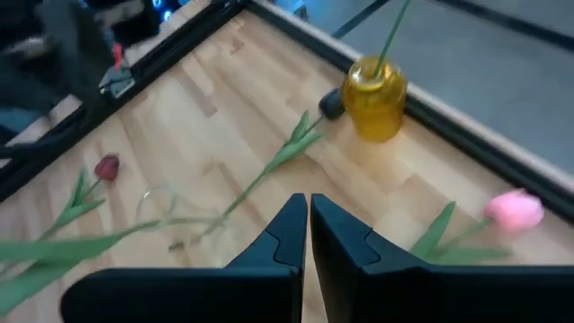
**Depth to the point at 49,298, please. (in centimetres) A rough figure will do. Don't use digits.**
Forty-three centimetres.

**Report the depth value at the pink tulip at 515,211. (in centimetres) A rough figure will do. Don't use digits.**
Twenty-seven centimetres.

**Is the distance from the camera to the yellow vase at 375,99 smaller than the distance from the camera to the dark tulip at 332,102? Answer yes or no.**
Yes.

**I'd like the distance from the camera to the point at 375,187. (in centimetres) A rough figure will do. Don't use digits.**
Thirty-five centimetres.

**Is it the case that the point at 378,33 lies farther from the camera than the point at 569,113? Answer yes or no.**
Yes.

**In terms of depth, which comes first from the camera: the point at 419,166 or the point at 253,251?**
The point at 253,251.

